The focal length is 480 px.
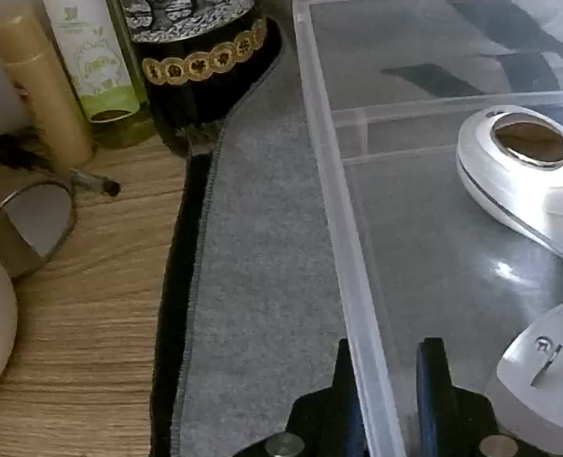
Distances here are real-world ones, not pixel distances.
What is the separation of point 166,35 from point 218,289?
109 millimetres

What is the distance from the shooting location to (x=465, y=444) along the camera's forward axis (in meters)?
0.075

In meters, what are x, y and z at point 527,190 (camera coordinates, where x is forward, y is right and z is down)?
(0.150, 0.084, -0.014)

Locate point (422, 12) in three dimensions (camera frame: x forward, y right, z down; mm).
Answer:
(169, 51, -85)

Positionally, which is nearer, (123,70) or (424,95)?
(424,95)

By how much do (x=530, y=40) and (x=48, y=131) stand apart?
25.5 centimetres

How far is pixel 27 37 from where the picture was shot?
209 millimetres

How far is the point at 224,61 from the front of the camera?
8.25 inches

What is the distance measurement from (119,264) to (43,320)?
0.048 metres

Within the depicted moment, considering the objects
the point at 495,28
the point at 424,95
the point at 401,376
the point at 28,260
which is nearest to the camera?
the point at 401,376

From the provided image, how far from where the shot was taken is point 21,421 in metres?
0.178

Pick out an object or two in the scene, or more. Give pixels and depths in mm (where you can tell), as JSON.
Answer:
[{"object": "clear plastic bin", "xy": [362, 292]}, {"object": "white three-pin plug adapter", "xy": [560, 377], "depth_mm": 111}, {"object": "wooden table", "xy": [97, 275], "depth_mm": 219}, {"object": "grey mat", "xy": [254, 292], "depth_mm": 185}]

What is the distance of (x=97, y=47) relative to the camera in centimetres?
22.5

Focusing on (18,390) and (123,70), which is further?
(123,70)

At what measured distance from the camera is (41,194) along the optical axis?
263 millimetres

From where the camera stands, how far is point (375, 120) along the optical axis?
20.6cm

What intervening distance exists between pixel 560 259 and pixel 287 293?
4.24 inches

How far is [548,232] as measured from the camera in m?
0.151
